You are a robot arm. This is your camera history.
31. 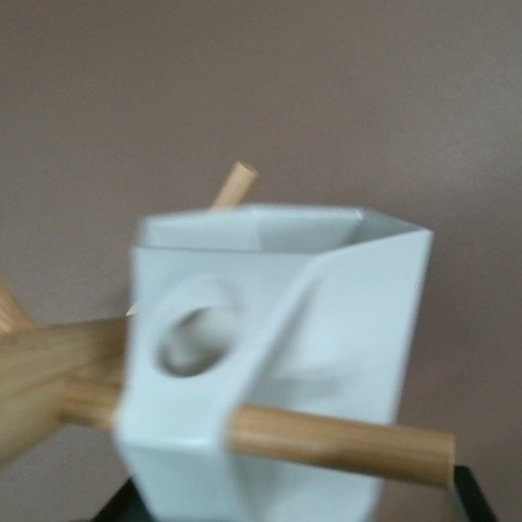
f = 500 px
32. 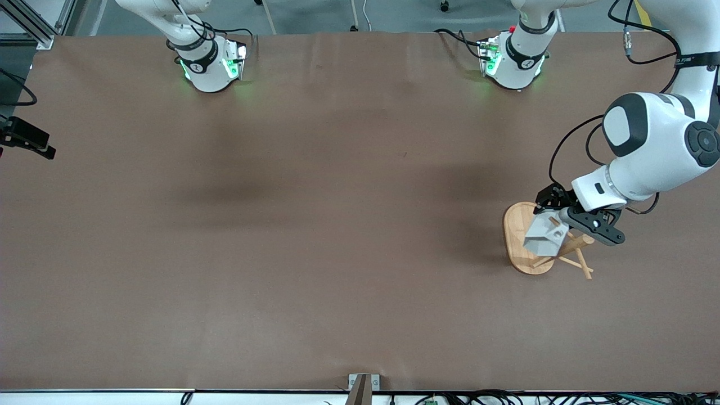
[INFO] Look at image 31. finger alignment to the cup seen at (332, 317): right by 0.4in and up by 2.5in
